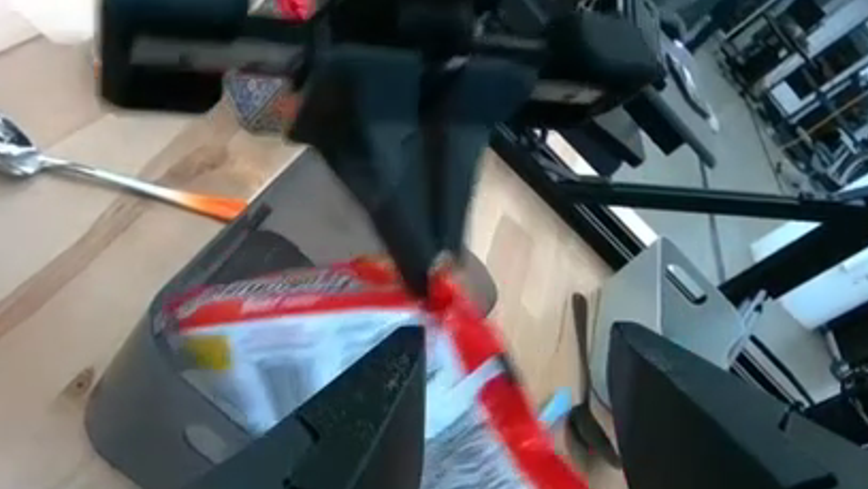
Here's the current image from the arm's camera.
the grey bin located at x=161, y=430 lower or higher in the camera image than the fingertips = lower
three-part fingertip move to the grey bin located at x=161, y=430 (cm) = 12 to the left, 10 down, 11 forward
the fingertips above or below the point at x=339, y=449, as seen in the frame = above
